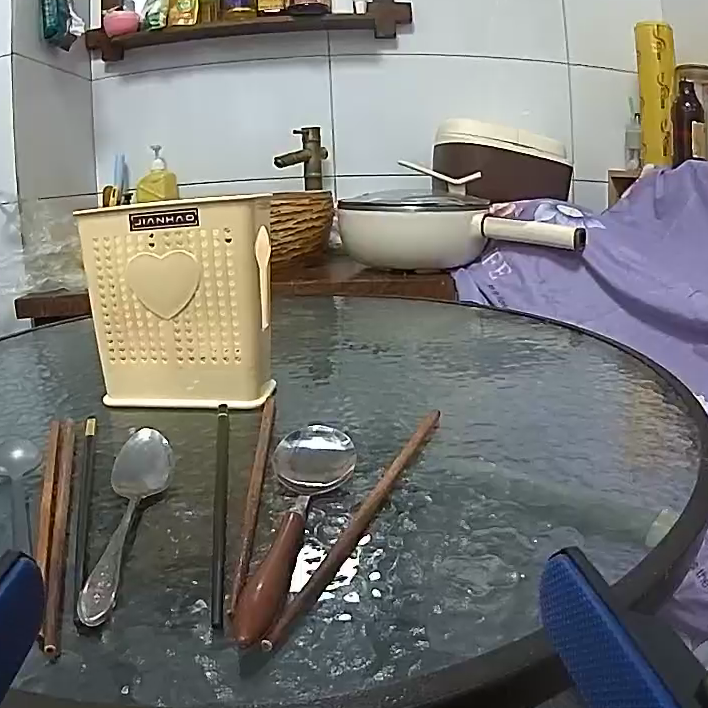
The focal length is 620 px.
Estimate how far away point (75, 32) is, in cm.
111.3
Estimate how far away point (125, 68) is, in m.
1.358
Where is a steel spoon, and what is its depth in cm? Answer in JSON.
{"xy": [135, 491], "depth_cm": 32.9}
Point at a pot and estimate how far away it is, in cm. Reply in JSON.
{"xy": [410, 228], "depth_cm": 99.1}
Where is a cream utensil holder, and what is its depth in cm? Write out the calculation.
Position in the image: (183, 301)
Opposite edges: (92, 310), (270, 300)
Span in pixels = sqrt((270 - 92)^2 + (310 - 300)^2) = 178 px
Actual span ≈ 13.8 cm
Distance = focal length * actual span / span in pixels = 620 * 13.8 / 178 = 48.1 cm
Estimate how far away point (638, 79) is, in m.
1.136
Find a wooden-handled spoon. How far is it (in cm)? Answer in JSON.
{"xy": [294, 529], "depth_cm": 28.0}
